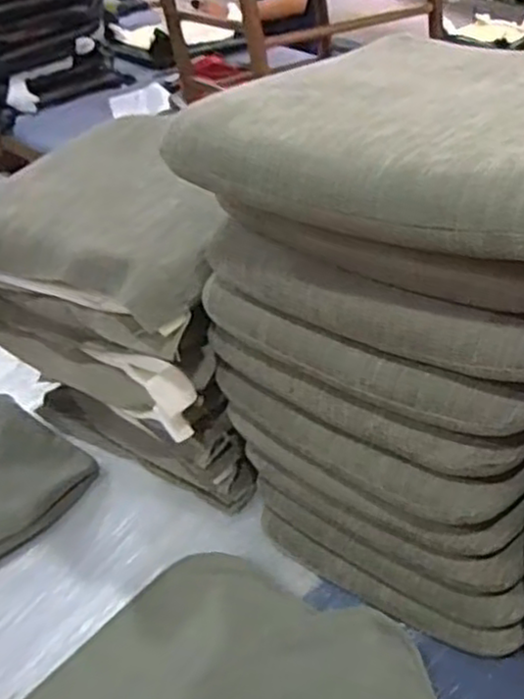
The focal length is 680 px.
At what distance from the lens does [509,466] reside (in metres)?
0.63

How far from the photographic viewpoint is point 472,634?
2.547 feet

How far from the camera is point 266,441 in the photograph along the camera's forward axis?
2.890ft

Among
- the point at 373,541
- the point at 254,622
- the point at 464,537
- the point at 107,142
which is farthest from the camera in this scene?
the point at 107,142

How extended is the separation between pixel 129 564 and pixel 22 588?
147 mm

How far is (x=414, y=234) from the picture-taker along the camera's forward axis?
1.700 ft

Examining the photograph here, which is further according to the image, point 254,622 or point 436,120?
point 254,622

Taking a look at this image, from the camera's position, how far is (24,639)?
958 mm

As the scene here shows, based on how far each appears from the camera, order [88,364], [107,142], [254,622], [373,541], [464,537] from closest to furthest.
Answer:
[464,537]
[373,541]
[254,622]
[88,364]
[107,142]

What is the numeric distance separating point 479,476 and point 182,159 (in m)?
0.41

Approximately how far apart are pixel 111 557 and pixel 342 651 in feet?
1.30

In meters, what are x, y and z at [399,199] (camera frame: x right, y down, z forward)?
(0.106, -0.109, 0.519)

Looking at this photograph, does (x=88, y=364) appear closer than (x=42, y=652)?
No

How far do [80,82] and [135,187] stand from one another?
137.4 centimetres

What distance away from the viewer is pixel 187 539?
41.57 inches

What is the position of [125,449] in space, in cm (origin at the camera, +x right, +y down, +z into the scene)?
(-22.5, 18.4, 124.1)

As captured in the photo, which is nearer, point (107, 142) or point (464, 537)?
point (464, 537)

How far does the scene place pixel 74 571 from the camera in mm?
1047

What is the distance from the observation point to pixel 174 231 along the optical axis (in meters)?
0.91

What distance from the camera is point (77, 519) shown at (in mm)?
1130

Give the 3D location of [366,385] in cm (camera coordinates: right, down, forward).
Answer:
(10.6, 3.9, 66.3)

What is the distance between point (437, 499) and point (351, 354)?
17.3 centimetres

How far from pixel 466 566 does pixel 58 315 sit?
647 mm
